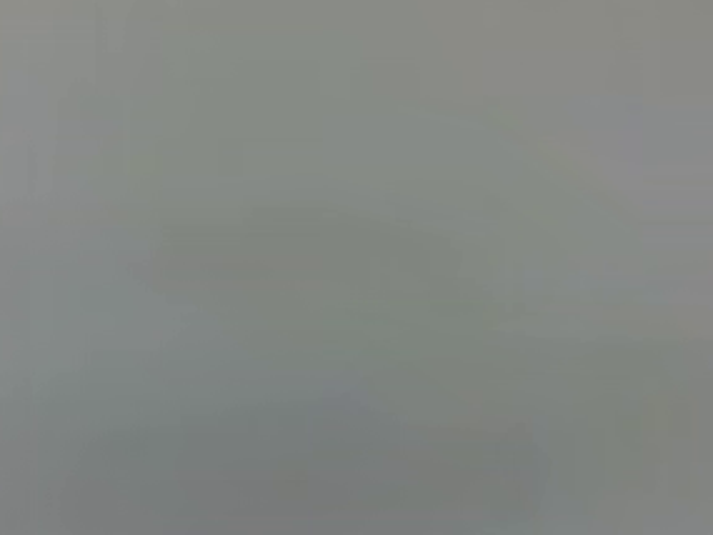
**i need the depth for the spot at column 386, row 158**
0.546 metres

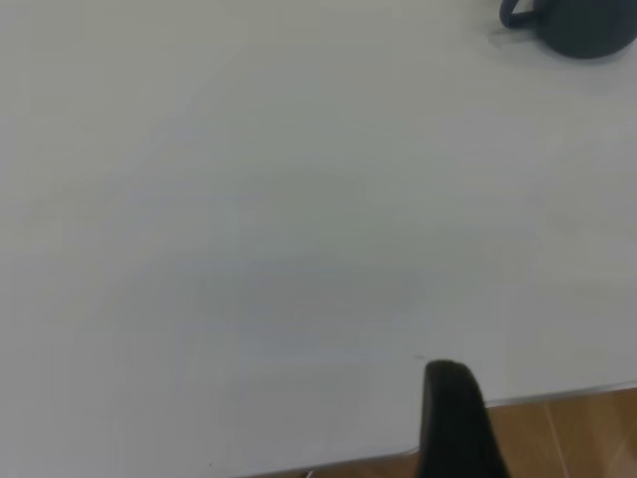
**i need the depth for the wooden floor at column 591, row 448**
1.196 metres

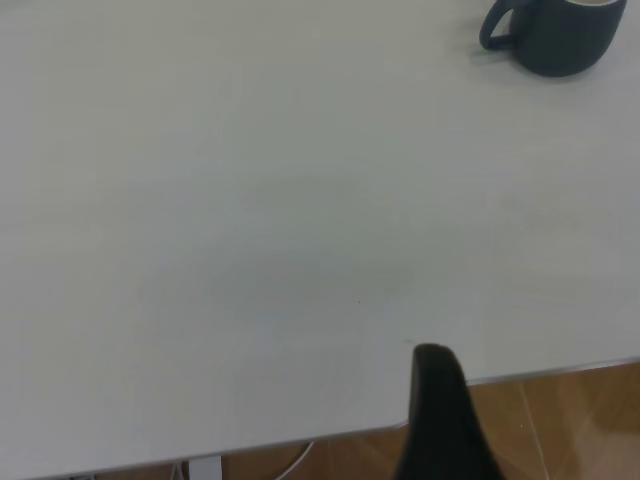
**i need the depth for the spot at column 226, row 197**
0.523 metres

